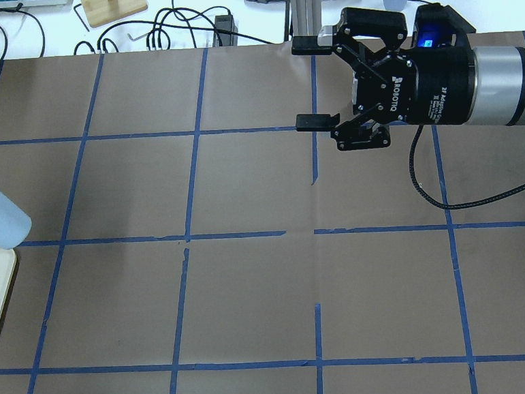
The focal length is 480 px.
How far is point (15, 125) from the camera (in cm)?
103.4
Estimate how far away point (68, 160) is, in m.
0.98
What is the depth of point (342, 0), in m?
1.23
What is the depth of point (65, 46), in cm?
121.9
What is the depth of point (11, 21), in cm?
128.6
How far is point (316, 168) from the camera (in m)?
0.94
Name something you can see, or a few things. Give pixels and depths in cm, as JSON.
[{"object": "wooden stand", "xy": [99, 9], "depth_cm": 126.0}]
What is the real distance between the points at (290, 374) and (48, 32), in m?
1.11
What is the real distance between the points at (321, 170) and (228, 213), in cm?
20.2
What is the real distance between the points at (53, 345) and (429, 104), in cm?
73.7
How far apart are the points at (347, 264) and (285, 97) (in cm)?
40.2
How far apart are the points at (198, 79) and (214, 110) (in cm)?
9.7
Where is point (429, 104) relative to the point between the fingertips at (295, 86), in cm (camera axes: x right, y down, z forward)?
12.8, 2.8, -3.4
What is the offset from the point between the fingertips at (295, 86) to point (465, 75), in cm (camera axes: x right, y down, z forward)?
15.9, 0.3, -4.4
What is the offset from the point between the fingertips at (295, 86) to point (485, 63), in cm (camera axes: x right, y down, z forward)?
17.8, -0.8, -4.5
